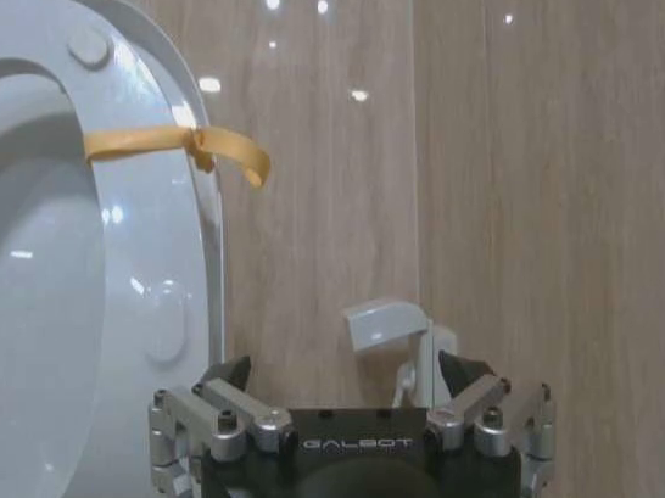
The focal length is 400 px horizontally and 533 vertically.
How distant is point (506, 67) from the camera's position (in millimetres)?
390

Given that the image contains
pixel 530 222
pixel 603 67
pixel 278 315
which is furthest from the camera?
pixel 278 315

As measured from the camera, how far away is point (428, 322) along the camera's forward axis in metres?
0.53

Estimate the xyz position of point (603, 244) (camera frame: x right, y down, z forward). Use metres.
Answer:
(0.190, -0.003, 0.273)

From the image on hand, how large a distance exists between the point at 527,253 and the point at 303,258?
0.29 m

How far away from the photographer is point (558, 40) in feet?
1.03

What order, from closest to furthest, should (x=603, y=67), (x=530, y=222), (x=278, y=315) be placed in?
(x=603, y=67)
(x=530, y=222)
(x=278, y=315)

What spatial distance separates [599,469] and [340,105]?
448 mm

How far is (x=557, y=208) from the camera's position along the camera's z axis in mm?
320

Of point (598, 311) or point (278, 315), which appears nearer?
point (598, 311)

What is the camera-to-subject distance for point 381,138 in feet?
1.91

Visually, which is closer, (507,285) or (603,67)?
(603,67)

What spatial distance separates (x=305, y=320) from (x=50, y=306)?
286mm

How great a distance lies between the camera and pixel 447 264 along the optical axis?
53.6 cm

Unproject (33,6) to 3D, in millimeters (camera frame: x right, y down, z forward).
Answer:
(-266, -162, 342)

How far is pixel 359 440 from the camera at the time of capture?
0.407ft

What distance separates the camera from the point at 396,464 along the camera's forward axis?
0.369 ft

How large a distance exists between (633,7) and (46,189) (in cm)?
48.8

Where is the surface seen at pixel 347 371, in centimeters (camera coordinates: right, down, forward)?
(2.0, 12.5, 53.2)

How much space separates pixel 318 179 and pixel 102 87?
0.961 ft

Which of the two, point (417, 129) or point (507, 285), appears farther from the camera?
point (417, 129)

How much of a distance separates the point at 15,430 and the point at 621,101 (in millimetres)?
513

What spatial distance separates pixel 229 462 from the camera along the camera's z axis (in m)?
0.12
